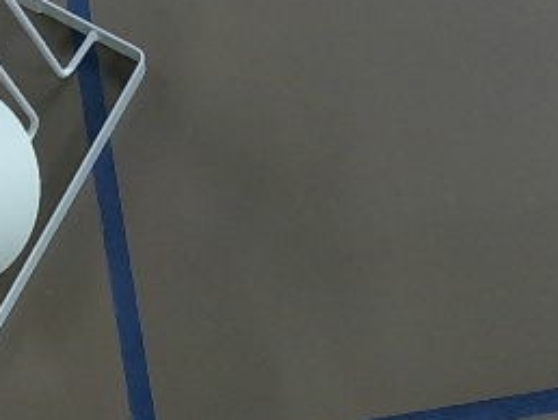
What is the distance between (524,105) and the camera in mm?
457

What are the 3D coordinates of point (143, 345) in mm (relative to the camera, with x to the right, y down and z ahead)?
(-57, 57, 421)

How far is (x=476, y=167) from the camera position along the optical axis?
45.0cm

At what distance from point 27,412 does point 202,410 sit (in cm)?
7.3

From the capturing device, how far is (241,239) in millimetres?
435

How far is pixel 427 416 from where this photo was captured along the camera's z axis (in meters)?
0.424

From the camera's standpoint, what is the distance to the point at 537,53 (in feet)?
1.520

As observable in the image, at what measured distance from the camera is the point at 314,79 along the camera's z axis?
0.453 metres

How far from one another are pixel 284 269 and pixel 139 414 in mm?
87

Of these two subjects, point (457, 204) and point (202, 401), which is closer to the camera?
point (202, 401)

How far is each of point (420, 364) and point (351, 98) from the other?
0.392ft

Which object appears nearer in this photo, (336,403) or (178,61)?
(336,403)

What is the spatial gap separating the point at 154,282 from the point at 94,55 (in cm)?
10.7

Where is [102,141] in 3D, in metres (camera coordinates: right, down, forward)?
(-0.077, -0.030, 0.437)

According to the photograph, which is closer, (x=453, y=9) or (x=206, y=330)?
(x=206, y=330)

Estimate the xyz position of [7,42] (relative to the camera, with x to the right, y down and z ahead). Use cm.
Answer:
(-12.2, -7.6, 44.6)

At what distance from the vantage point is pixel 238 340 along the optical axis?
42.5 cm

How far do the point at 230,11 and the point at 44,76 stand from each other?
8.9cm

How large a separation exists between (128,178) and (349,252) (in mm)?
101

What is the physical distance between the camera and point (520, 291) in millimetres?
439

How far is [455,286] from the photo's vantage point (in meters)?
0.437
